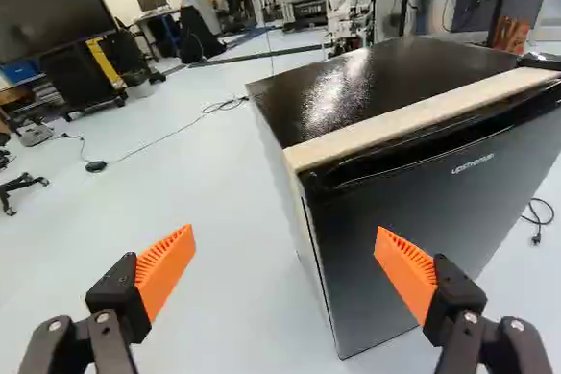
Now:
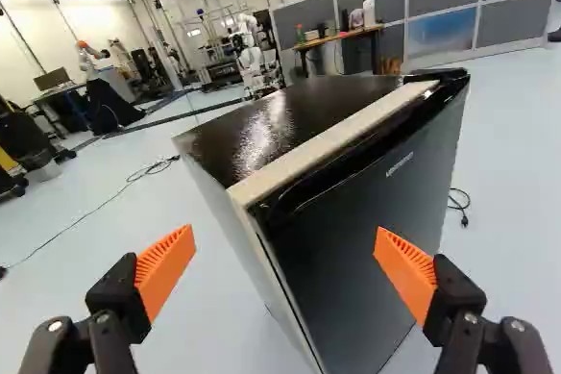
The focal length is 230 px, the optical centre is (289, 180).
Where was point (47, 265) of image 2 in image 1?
[135, 169]
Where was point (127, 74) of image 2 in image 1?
[216, 3]
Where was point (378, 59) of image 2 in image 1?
[501, 18]
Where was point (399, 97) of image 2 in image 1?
[505, 83]
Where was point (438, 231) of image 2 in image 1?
[495, 245]
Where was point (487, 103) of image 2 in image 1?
out of view
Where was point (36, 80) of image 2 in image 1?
[138, 0]
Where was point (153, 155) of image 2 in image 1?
[227, 91]
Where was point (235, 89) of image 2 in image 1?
[317, 34]
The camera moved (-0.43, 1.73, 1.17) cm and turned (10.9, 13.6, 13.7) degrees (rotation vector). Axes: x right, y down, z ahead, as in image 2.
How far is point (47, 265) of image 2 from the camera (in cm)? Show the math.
Same point in image 1: (135, 169)
Lens distortion: too large to triangulate
Depth by eye ≈ 152.6 cm
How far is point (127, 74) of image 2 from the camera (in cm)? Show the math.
Same point in image 1: (216, 3)
Lens distortion: small
Without the rotation = (216, 3) rotated by (-10.9, -13.6, -13.7) degrees = (126, 75)
Parallax in x = 126 − 127 = -1 px, too small to triangulate
Depth by eye ≈ 556.9 cm
